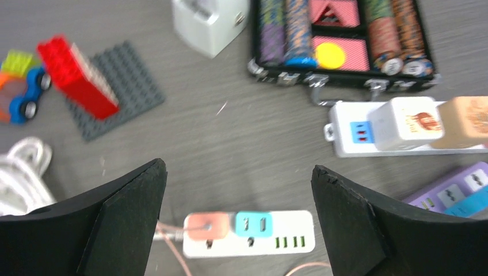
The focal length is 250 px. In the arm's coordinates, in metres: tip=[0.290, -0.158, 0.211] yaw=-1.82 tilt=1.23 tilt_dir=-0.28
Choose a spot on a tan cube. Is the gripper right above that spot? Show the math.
Tan cube: pixel (463, 111)
Going straight down, the gripper lands at: (230, 204)
Gap right in the image: about 0.286 m
Gap up in the image: about 0.102 m
Image right, in the arm's axes = (cos(yaw), sin(yaw)) = (cos(-1.82), sin(-1.82)) = (-0.247, -0.969)
Image up, in the arm's axes = (-sin(yaw), cos(yaw)) = (0.969, -0.247)
Move = gap right * image right + gap up * image up = 0.286 * (-0.247, -0.969) + 0.102 * (0.969, -0.247) = (0.028, -0.302) m
Goal = tip + move = (0.290, -0.158) + (0.028, -0.302) = (0.318, -0.460) m
Distance to move = sqrt(0.028^2 + (-0.302)^2) = 0.303 m
Lined up (within 0.02 m)? 0.303 >= 0.02, so no
